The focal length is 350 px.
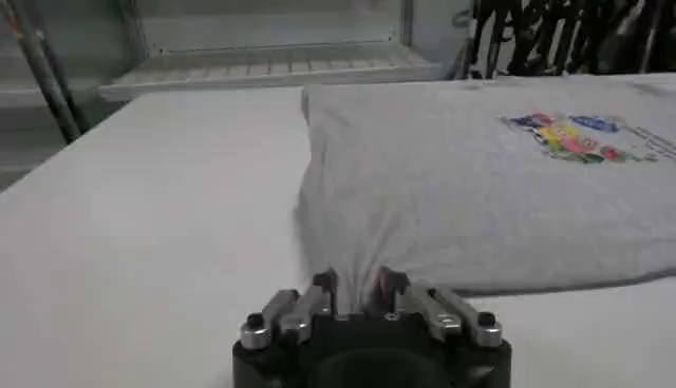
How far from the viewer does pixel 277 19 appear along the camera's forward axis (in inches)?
44.70

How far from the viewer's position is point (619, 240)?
264mm

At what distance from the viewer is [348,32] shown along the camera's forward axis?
1103mm

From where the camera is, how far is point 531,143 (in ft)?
1.354

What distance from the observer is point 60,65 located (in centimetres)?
76.2

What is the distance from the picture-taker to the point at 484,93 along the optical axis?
581 millimetres

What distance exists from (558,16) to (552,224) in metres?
1.135

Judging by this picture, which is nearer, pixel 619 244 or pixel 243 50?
pixel 619 244

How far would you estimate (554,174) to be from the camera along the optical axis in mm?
349

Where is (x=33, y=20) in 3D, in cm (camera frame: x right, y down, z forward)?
(-62.1, -36.2, 70.7)

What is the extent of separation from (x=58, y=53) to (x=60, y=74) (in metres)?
0.045

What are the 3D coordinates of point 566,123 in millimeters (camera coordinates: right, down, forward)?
(304, -100, 463)

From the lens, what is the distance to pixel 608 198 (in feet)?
1.014

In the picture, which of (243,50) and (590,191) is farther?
(243,50)

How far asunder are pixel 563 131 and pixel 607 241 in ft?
0.748

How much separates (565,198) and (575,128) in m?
0.195

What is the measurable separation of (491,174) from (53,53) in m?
0.911

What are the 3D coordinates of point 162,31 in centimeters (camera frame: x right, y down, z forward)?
(-55.1, -52.2, 107.7)

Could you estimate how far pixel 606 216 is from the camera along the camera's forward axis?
28.7 cm

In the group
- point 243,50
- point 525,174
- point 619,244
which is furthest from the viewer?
point 243,50

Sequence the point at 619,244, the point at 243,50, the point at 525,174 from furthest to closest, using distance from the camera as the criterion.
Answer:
the point at 243,50, the point at 525,174, the point at 619,244

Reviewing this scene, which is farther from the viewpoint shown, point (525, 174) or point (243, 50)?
point (243, 50)

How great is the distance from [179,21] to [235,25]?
19.6 centimetres
